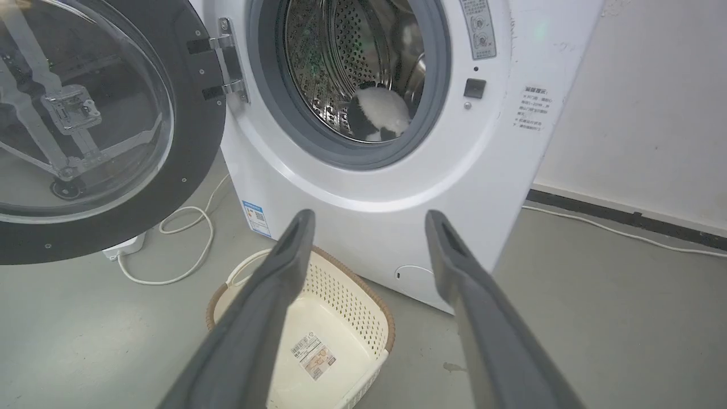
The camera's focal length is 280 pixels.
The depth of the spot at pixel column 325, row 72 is 0.634 m.
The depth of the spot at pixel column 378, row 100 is 0.642 m.
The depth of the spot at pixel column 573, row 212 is 0.852 m.
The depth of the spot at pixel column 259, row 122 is 0.549 m.
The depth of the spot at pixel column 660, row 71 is 0.591 m.
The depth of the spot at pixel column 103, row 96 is 0.368 m.
